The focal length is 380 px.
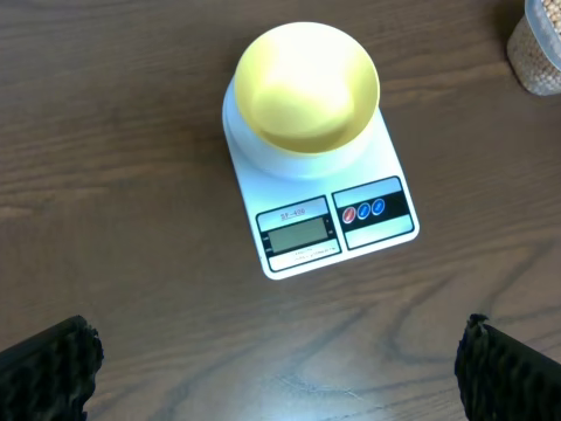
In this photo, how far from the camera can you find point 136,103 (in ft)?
1.277

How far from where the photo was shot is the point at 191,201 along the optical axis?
36.8 cm

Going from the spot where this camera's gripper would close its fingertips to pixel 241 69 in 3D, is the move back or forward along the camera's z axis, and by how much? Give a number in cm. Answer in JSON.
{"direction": "forward", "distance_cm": 21.8}

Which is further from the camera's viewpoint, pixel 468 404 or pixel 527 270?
pixel 527 270

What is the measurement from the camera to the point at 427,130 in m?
0.395

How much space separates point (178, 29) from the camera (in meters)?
0.411

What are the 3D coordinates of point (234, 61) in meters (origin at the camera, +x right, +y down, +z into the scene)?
(-0.049, -0.159, 0.404)

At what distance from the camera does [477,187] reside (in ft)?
1.256

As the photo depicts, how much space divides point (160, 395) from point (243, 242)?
0.496 ft

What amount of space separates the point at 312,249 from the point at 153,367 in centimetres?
17.5

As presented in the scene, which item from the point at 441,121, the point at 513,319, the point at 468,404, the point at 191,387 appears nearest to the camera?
the point at 468,404

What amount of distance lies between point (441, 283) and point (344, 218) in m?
0.113

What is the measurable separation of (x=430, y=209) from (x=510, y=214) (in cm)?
8.2

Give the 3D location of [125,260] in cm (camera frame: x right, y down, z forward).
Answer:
(-14.4, 4.6, 35.3)

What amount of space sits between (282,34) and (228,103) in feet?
0.243

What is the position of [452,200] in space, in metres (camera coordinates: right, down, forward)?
(0.173, -0.010, 0.379)

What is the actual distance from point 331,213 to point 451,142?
15.6cm

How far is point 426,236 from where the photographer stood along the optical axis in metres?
0.369

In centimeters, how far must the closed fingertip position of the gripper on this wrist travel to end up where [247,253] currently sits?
26.6

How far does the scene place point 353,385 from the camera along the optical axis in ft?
1.103

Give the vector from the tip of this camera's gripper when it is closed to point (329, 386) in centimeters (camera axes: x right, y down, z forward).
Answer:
(4.3, 12.2, 24.0)

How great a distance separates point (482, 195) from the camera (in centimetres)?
38.1

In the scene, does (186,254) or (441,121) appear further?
(441,121)

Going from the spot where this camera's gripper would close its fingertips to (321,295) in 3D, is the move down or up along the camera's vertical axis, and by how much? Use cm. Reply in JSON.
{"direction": "down", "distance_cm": 4.5}

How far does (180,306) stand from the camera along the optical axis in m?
0.345

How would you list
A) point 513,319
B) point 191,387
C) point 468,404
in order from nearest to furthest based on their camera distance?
point 468,404 → point 191,387 → point 513,319

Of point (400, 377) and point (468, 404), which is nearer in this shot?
point (468, 404)
